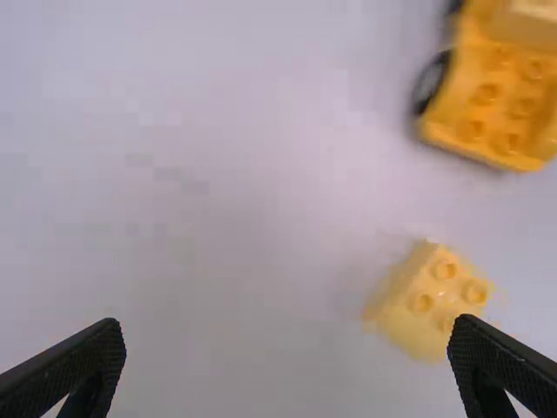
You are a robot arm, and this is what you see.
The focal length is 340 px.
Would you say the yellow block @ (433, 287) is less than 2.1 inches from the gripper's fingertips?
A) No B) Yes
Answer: A)
